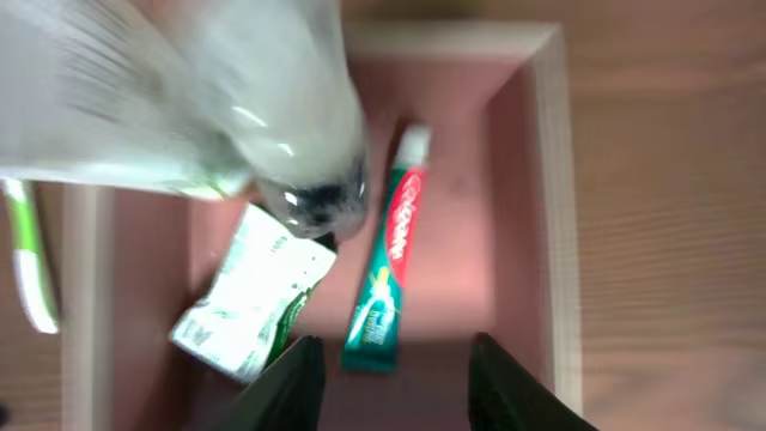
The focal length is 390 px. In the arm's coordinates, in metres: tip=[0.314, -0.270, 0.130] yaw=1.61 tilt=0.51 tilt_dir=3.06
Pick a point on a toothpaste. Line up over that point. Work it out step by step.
Toothpaste: pixel (374, 333)
Going straight down, the gripper lands at: (368, 286)
Gap right in the picture ≈ 0.004 m
Gap up in the picture ≈ -0.027 m
Picture right, in the arm's axes = (cos(yaw), sin(yaw)) = (cos(1.61), sin(1.61)) = (-0.039, 0.999)
Picture up, in the arm's axes = (-sin(yaw), cos(yaw)) = (-0.999, -0.039)
Move = gap right × picture right + gap up × picture up = 0.004 × (-0.039, 0.999) + (-0.027) × (-0.999, -0.039) = (0.027, 0.005) m
Goal = tip + move = (0.314, -0.270) + (0.027, 0.005) = (0.341, -0.265) m
Distance to move = √(0.027² + 0.005²) = 0.027 m
Lined up before moving (within 0.02 m)? 0.027 ≥ 0.02, so no
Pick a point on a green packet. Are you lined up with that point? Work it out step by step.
Green packet: pixel (232, 329)
Going straight down, the gripper lands at: (368, 286)
Gap right in the picture ≈ -0.071 m
Gap up in the picture ≈ -0.020 m
Picture right, in the arm's axes = (cos(yaw), sin(yaw)) = (cos(1.61), sin(1.61)) = (-0.039, 0.999)
Picture up, in the arm's axes = (-sin(yaw), cos(yaw)) = (-0.999, -0.039)
Move = gap right × picture right + gap up × picture up = -0.071 × (-0.039, 0.999) + (-0.020) × (-0.999, -0.039) = (0.023, -0.070) m
Goal = tip + move = (0.314, -0.270) + (0.023, -0.070) = (0.337, -0.340) m
Distance to move = √(0.023² + (-0.070)²) = 0.074 m
Lined up (within 0.02 m)? 0.074 ≥ 0.02, so no
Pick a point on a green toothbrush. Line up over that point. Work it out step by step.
Green toothbrush: pixel (30, 262)
Going straight down, the gripper lands at: (368, 286)
Gap right in the picture ≈ -0.200 m
Gap up in the picture ≈ 0.012 m
Picture right, in the arm's axes = (cos(yaw), sin(yaw)) = (cos(1.61), sin(1.61)) = (-0.039, 0.999)
Picture up, in the arm's axes = (-sin(yaw), cos(yaw)) = (-0.999, -0.039)
Move = gap right × picture right + gap up × picture up = -0.200 × (-0.039, 0.999) + 0.012 × (-0.999, -0.039) = (-0.004, -0.200) m
Goal = tip + move = (0.314, -0.270) + (-0.004, -0.200) = (0.310, -0.470) m
Distance to move = √((-0.004)² + (-0.200)²) = 0.200 m
Lined up before moving (within 0.02 m)? 0.200 ≥ 0.02, so no
